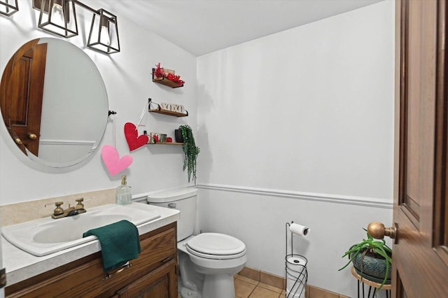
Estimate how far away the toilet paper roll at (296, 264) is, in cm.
181.7
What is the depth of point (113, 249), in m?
1.050
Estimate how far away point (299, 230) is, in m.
1.754
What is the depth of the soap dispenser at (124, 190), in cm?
163.2
